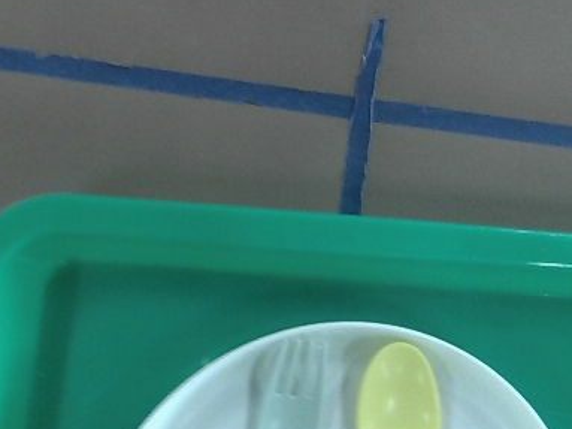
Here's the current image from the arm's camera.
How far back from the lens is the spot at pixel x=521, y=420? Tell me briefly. 26.5 centimeters or so.
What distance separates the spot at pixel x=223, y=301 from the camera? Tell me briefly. Close to 27.6 centimeters.
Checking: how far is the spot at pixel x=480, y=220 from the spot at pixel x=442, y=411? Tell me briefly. Approximately 7.9 centimeters.
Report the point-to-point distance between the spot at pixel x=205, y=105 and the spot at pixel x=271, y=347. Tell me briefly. Around 10.1 centimeters.
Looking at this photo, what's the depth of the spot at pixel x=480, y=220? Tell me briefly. About 28.9 centimeters from the camera.
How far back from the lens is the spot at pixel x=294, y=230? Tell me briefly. Looks like 25.0 centimeters.
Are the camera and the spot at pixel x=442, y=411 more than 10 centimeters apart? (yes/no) Yes.
